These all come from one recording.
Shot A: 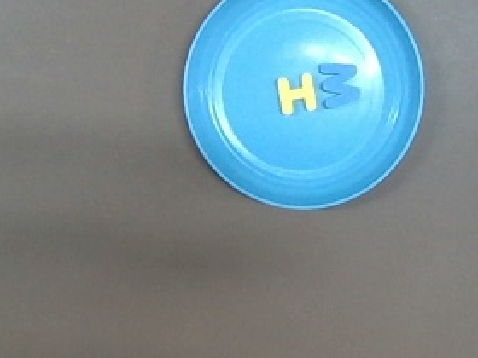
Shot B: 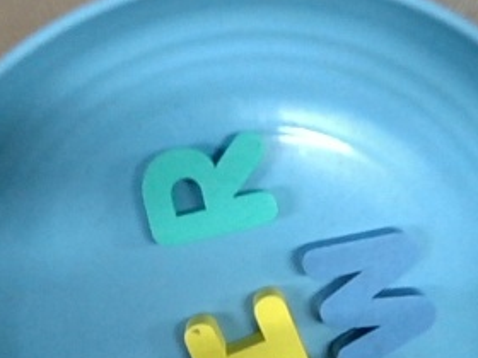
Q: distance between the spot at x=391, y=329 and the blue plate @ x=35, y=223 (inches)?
4.0
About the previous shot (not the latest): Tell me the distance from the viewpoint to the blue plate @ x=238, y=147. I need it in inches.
22.6
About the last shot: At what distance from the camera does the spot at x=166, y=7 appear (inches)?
6.3
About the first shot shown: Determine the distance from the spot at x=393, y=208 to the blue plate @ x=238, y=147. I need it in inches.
5.7
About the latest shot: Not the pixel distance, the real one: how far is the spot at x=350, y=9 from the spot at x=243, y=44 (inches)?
1.1
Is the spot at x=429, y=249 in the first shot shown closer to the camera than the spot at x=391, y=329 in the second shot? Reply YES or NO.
NO
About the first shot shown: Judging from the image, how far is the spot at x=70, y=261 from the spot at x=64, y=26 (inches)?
8.4
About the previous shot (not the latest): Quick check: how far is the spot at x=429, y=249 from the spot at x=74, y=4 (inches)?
14.9
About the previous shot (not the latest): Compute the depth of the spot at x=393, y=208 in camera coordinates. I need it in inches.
22.6
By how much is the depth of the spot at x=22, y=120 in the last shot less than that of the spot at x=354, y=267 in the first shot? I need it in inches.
16.5
